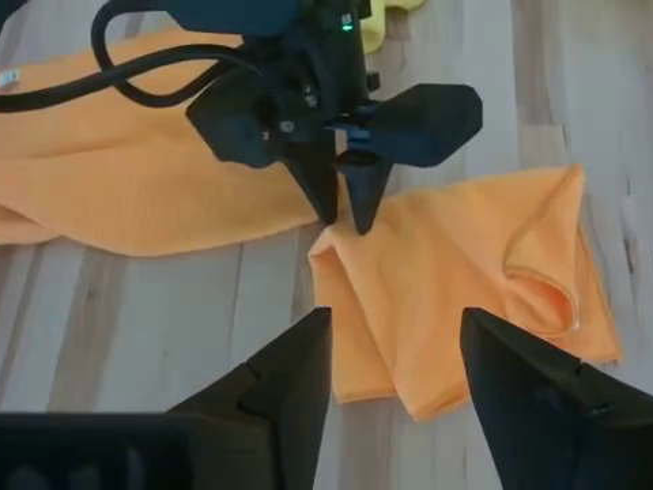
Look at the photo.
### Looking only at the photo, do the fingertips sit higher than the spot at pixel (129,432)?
Yes.

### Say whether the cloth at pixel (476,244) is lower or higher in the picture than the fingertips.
In the picture, the cloth at pixel (476,244) appears higher than the fingertips.

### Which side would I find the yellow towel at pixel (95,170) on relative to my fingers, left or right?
The yellow towel at pixel (95,170)? left.

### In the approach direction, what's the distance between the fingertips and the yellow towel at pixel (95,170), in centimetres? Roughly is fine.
It's 26 centimetres.

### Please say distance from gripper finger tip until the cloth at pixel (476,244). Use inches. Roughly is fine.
Looks like 9 inches.

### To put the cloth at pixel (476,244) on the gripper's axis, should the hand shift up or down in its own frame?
It's down.

